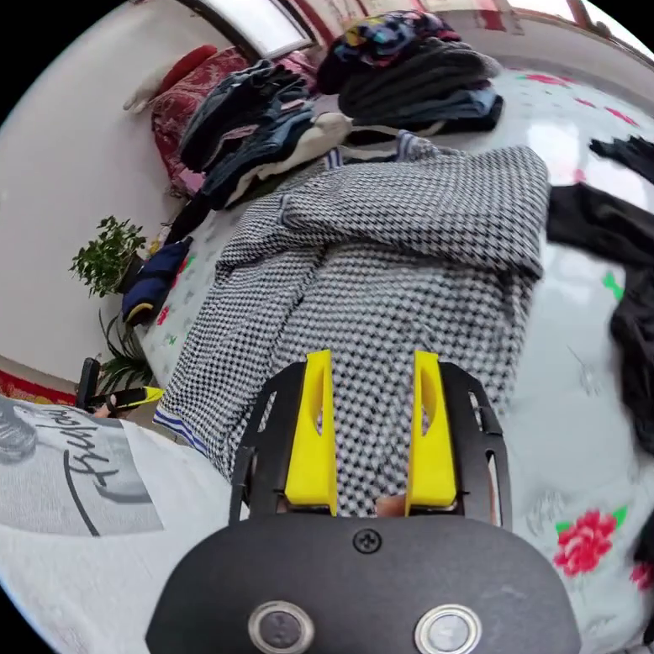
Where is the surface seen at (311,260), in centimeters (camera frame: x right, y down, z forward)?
(-2.4, -9.9, 34.5)

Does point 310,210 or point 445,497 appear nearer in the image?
point 445,497

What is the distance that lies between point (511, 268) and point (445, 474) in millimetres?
217

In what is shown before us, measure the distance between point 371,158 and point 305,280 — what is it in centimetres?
29.7

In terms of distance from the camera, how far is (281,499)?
0.056 meters

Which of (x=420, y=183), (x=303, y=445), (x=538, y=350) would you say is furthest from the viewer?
(x=420, y=183)

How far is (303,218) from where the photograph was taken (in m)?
0.332

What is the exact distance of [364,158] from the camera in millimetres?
412

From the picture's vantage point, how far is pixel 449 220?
216mm

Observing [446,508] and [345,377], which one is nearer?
[446,508]

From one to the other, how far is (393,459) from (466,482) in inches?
6.03

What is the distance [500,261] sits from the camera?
0.186 m

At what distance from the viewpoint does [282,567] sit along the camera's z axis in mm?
33

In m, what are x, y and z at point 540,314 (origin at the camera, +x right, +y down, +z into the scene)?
(0.214, -0.020, 0.178)

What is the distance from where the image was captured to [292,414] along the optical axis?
0.272 feet

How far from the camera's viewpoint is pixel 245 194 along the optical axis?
2.197ft

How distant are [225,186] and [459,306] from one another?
74.0 cm

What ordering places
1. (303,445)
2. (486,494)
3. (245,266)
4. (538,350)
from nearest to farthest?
(486,494)
(303,445)
(538,350)
(245,266)

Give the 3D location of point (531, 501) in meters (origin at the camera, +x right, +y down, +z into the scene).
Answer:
(0.179, 0.149, 0.118)

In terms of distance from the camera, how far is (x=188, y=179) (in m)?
0.894

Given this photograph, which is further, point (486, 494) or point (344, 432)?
point (344, 432)

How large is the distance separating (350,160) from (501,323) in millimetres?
439

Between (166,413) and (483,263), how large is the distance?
56.4cm
